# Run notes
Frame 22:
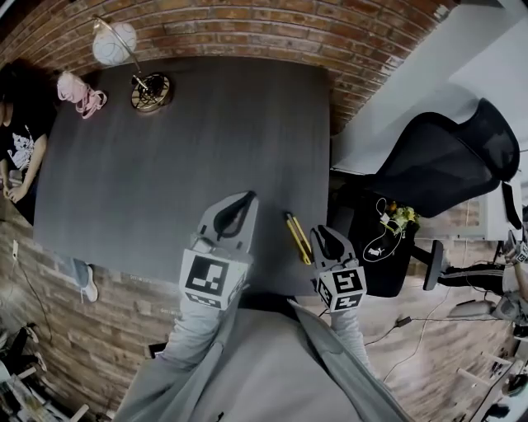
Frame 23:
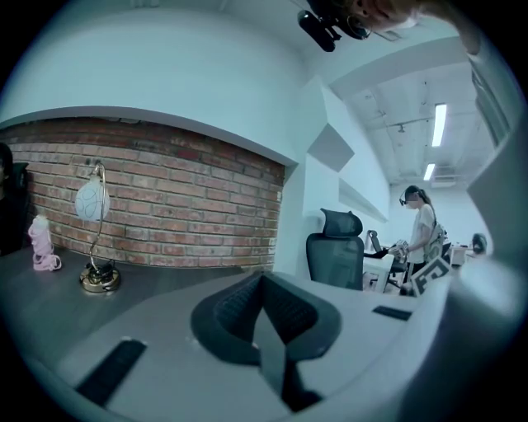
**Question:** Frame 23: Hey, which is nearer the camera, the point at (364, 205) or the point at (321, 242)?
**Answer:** The point at (321, 242).

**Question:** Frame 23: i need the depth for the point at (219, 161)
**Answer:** 60.7 cm.

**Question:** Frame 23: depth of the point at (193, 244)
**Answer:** 54.5 cm.

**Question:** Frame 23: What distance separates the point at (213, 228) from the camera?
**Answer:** 59.9 cm.

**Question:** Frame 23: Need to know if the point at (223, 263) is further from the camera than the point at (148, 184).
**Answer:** Yes.

